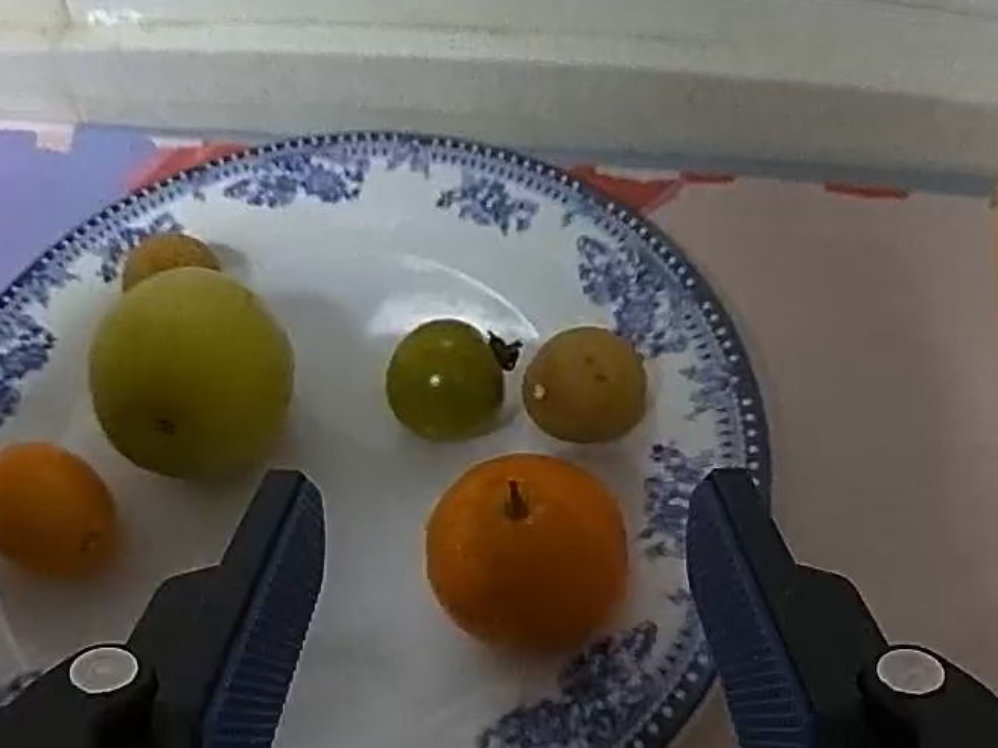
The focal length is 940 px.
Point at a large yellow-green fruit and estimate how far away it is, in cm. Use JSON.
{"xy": [190, 376], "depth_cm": 19.5}
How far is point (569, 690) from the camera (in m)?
0.17
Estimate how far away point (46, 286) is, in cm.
25.4
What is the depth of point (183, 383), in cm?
19.5
